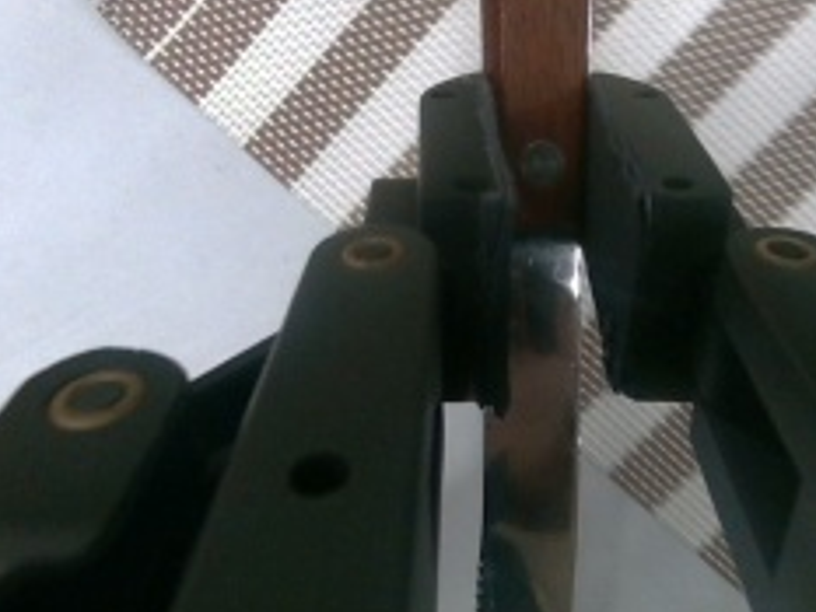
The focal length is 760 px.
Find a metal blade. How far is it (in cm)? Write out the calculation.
Position in the image: (530, 494)
Endpoints: (485, 435), (576, 439)
Size in the image = √((576 − 485)² + (439 − 435)²) = 91 px
Actual size ≈ 1.3 cm
Depth = focal length × actual size ÷ size in the image = 760 × 1.3 ÷ 91 = 10.9 cm
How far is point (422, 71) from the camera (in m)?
0.134
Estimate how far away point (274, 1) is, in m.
0.135
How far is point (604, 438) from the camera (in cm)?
14.1
